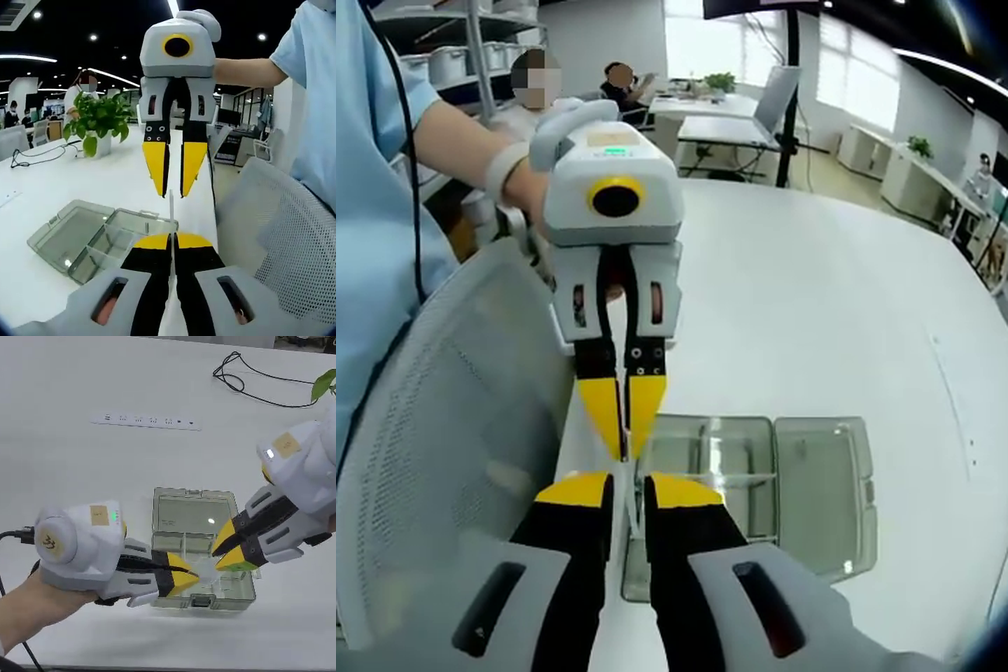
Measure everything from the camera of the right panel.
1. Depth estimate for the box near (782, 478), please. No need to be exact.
Roughly 23 centimeters
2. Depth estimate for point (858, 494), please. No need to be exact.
Roughly 22 centimeters
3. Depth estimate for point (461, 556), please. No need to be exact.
Roughly 16 centimeters
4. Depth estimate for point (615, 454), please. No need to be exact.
Roughly 15 centimeters
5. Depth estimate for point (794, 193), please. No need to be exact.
Roughly 66 centimeters
